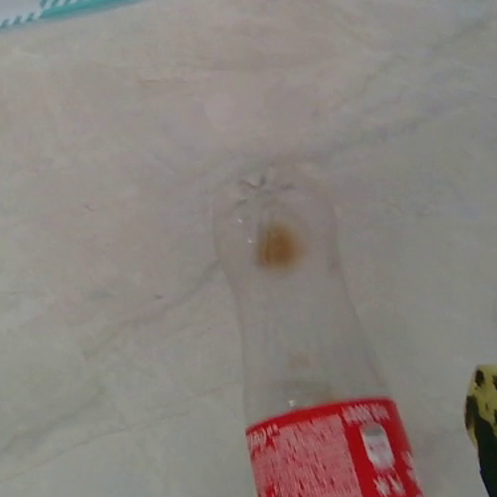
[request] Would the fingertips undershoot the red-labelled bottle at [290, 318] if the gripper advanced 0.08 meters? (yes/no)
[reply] Yes.
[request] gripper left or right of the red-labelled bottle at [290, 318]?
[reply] Left.
